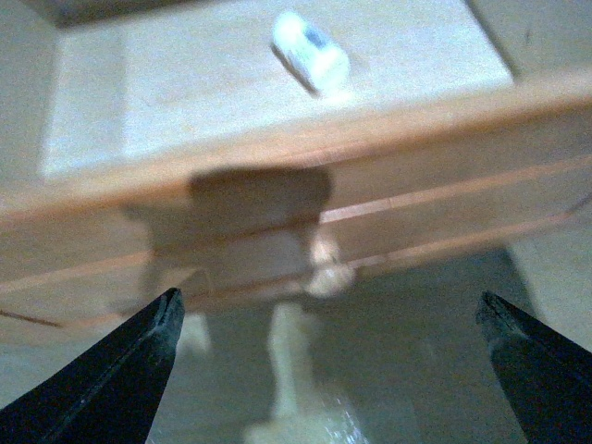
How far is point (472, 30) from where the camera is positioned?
26.6 centimetres

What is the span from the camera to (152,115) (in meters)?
0.264

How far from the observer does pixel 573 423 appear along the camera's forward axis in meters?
0.071

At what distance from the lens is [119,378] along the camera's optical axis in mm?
71

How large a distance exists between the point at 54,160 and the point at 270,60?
6.66 inches

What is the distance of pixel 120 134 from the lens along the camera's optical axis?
260mm

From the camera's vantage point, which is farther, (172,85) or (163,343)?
(172,85)

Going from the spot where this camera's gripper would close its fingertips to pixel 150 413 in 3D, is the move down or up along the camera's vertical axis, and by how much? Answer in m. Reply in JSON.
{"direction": "down", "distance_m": 0.021}

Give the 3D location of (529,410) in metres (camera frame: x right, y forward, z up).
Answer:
(0.052, 0.082, -0.041)

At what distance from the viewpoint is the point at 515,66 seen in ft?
0.792

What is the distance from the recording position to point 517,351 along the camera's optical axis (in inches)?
3.34

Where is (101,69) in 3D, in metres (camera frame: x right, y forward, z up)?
(-0.153, 0.288, 0.124)

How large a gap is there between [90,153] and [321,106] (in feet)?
0.539

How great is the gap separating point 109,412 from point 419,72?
0.865 feet

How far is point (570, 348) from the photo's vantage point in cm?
7.6

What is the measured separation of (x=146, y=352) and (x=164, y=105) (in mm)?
228

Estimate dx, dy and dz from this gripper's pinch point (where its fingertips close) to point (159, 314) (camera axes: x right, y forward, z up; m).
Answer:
(-0.041, -0.016, 0.001)

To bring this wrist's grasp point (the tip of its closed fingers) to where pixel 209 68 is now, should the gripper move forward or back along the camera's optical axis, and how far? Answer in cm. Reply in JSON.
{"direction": "forward", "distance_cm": 17.4}

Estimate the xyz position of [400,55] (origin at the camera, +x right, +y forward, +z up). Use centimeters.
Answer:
(7.5, 26.3, 12.3)

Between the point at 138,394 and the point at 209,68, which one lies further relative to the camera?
the point at 209,68

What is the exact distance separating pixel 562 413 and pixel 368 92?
0.722 ft

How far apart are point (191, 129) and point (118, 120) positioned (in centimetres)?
5.9

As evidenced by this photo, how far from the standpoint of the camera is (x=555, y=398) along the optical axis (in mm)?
75

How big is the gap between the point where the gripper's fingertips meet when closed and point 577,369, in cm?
5.5

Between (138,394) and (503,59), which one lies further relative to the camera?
(503,59)
